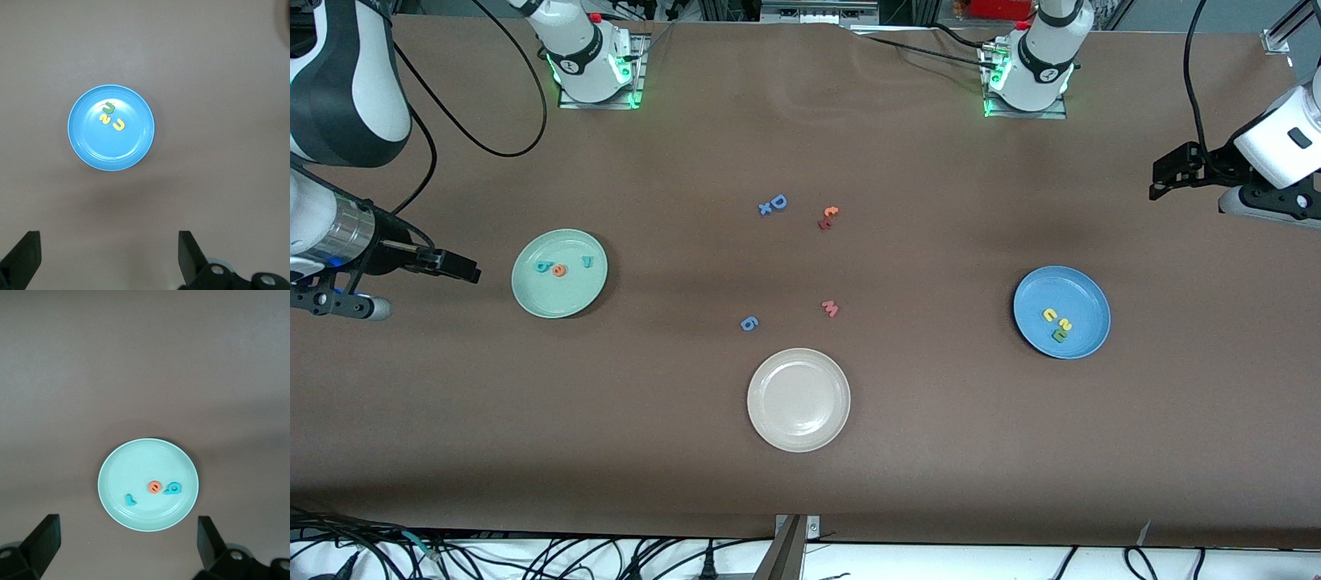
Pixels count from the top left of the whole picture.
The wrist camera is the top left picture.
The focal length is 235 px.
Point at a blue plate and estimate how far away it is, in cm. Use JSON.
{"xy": [111, 151], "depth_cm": 55.9}
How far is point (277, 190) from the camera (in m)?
0.59
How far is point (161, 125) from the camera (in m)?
0.56
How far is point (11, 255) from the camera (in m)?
0.12
